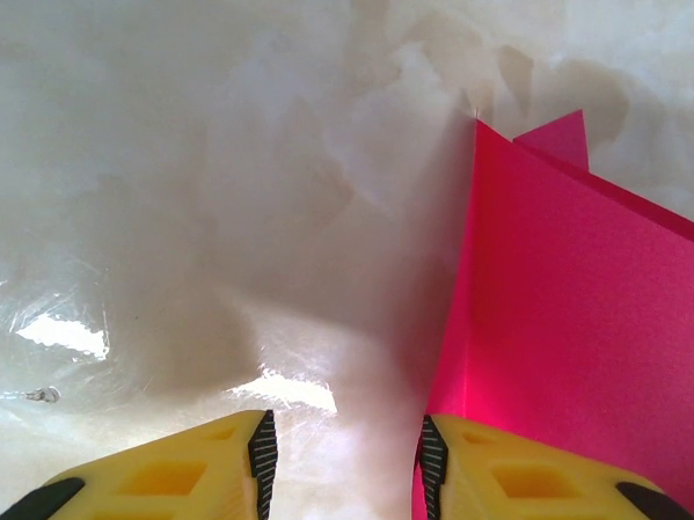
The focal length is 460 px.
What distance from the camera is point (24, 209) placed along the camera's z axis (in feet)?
0.27

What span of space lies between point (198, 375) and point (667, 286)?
94 mm

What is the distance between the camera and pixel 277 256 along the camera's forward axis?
9.7cm

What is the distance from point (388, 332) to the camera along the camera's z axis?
0.11 m

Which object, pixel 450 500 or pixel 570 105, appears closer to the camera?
pixel 450 500

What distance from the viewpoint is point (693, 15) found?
0.11 m

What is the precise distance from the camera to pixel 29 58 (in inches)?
2.93

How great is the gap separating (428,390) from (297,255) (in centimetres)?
5.3

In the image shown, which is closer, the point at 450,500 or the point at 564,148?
the point at 450,500

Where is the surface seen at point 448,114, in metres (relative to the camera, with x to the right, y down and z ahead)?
(0.022, -0.031, 0.098)

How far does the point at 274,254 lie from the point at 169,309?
2.4 centimetres

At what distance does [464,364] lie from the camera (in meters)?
0.12

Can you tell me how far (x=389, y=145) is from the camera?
97mm

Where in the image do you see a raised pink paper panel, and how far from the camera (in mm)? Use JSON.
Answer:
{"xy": [585, 299], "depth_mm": 88}

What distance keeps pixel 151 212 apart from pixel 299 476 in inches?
3.02

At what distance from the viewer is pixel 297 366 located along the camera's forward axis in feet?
0.35

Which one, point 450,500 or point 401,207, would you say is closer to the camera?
point 450,500

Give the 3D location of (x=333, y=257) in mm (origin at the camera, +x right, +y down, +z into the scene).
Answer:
(-3, 0, 101)
